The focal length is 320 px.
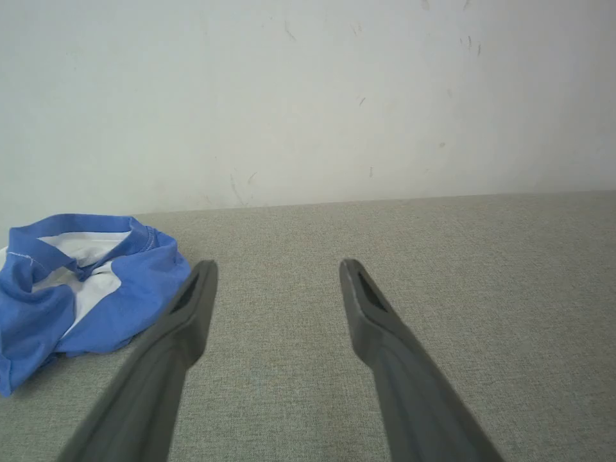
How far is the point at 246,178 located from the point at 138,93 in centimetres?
22.4

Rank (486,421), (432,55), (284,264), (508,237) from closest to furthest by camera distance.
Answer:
1. (486,421)
2. (284,264)
3. (508,237)
4. (432,55)

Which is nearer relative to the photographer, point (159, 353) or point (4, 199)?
point (159, 353)

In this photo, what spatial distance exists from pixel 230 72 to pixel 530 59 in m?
0.473

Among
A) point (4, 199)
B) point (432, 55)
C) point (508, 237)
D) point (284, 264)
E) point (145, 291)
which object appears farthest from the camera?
point (4, 199)

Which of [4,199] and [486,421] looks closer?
[486,421]

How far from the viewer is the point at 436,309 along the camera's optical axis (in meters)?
0.285

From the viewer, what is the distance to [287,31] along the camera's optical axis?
0.453 meters

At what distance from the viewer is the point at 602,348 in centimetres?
25.2

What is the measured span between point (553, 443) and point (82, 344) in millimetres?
343

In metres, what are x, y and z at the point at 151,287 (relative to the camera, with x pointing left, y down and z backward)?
(0.138, 0.050, -0.272)

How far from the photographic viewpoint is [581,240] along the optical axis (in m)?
0.369

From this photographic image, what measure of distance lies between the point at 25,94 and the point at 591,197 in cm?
88.6

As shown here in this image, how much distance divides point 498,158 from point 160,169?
62.2cm

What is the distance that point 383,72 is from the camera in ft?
1.624

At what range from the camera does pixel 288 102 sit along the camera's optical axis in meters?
0.512

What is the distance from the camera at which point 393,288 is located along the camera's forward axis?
30.7 centimetres

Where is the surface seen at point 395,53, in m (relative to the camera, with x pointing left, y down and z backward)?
(-0.134, -0.272, -0.480)

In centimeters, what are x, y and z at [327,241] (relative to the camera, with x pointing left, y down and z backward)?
(-2.2, 1.2, -37.3)

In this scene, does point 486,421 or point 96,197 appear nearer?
point 486,421

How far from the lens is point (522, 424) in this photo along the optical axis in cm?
21.2

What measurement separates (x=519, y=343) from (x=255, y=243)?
0.268m

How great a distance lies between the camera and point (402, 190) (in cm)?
62.0
